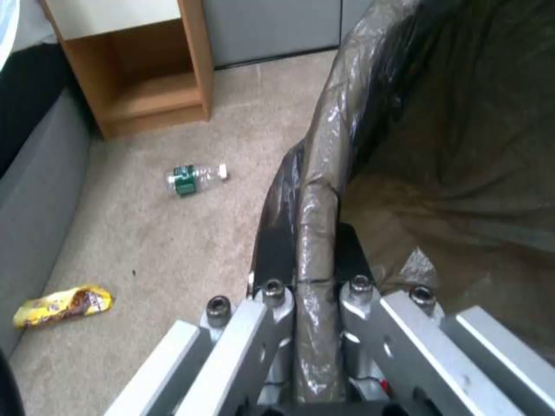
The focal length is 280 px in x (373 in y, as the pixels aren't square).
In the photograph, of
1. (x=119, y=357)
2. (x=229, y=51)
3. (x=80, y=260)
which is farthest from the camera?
(x=229, y=51)

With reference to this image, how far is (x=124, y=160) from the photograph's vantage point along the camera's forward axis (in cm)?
95.7

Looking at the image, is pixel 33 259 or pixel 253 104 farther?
pixel 253 104

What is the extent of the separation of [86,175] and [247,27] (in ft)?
2.522

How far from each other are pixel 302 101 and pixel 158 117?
540mm

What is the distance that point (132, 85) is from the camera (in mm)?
1139

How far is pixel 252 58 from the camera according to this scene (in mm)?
1293

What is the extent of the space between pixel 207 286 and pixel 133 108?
68.4 centimetres

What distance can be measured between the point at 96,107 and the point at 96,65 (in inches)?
4.85

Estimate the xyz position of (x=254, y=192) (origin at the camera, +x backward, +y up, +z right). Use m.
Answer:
(-0.806, 0.039, -0.061)

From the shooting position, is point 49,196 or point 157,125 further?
point 157,125

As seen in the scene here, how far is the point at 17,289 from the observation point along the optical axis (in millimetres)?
574

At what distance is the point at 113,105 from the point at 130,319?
718 millimetres

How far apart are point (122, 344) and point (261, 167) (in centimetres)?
49.9

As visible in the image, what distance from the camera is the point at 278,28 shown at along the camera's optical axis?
1223 mm

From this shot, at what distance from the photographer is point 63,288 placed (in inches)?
26.66

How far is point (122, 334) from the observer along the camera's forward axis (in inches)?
23.91

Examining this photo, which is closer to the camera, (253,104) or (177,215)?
(177,215)

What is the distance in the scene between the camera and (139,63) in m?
1.223

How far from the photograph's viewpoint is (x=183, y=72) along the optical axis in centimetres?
116.3

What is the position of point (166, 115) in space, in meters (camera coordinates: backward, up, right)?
(-1.056, 0.270, -0.410)

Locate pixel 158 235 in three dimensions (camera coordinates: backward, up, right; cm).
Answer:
(-74.6, -4.8, -31.1)

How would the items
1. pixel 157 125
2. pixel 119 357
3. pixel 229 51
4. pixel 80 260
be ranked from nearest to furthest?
pixel 119 357 → pixel 80 260 → pixel 157 125 → pixel 229 51
